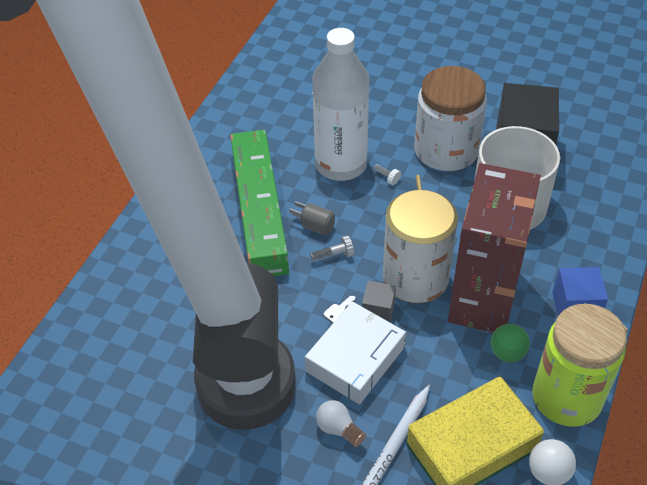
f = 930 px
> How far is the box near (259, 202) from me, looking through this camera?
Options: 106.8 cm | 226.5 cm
106.8 cm
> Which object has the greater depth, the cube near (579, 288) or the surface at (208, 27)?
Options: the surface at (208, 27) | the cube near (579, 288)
the surface at (208, 27)
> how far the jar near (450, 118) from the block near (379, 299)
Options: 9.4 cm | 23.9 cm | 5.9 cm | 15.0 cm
23.9 cm
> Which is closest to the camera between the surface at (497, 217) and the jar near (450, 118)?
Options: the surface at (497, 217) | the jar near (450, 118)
the surface at (497, 217)
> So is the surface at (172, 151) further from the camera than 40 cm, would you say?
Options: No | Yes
Yes
